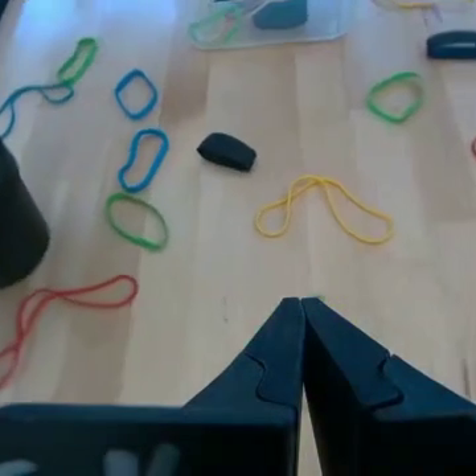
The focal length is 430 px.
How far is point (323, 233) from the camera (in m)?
0.348
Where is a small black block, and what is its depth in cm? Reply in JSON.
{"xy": [221, 150], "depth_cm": 38.3}
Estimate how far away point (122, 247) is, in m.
0.364
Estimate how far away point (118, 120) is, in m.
0.439
